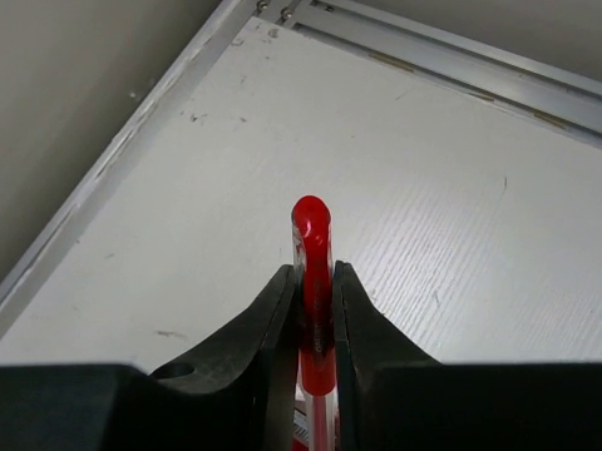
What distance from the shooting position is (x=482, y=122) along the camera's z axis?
0.349m

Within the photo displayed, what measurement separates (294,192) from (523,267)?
0.553 feet

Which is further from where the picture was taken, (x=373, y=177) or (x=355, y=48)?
(x=355, y=48)

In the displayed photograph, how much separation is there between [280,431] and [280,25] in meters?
0.402

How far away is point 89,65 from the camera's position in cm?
42.1

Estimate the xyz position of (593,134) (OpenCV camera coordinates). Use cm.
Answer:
(20.9, -6.5, 33.7)

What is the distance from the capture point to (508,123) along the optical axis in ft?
1.124

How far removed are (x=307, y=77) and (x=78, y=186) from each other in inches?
8.67

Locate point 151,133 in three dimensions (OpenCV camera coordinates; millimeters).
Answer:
(-129, -80, 434)

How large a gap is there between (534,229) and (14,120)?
1.279ft

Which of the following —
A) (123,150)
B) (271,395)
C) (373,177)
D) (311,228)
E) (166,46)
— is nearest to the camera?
(271,395)

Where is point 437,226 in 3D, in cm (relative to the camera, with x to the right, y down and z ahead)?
(9.3, 0.0, 33.2)

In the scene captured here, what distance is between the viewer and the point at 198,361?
80 mm

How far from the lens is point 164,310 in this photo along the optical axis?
0.367 metres

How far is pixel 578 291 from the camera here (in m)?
0.292

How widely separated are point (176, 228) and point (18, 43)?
174 millimetres

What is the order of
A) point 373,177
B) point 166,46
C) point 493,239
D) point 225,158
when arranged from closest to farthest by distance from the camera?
point 493,239, point 373,177, point 225,158, point 166,46

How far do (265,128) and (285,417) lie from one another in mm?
322

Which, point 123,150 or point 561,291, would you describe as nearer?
point 561,291

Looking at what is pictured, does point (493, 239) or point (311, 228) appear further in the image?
point (493, 239)

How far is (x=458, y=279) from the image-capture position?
0.315 meters

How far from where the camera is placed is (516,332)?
0.294m

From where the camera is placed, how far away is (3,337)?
39.9 centimetres
